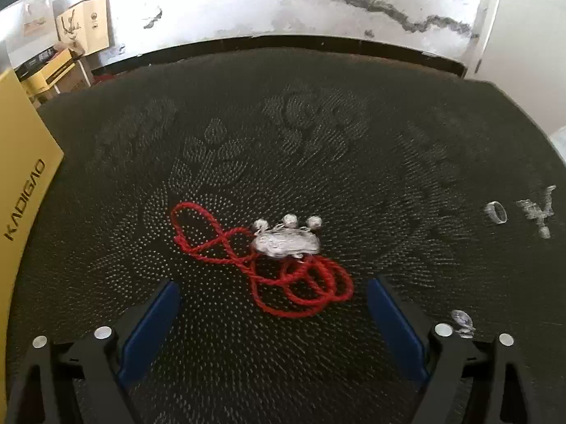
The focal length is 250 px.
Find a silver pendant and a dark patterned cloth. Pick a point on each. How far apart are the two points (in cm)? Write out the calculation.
Silver pendant: at (286, 239), depth ≈ 11.7 cm
Dark patterned cloth: at (400, 154), depth ≈ 16.7 cm
Difference in the image plane ≈ 10.5 cm
Depth difference = 16.7 − 11.7 = 5.0 cm
Total distance = √(difference in the image plane² + depth difference²) = √(10.5² + 5.0²) = 11.6 cm
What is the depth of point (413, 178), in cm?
15.5
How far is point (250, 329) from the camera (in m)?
0.108
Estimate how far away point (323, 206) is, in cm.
14.4
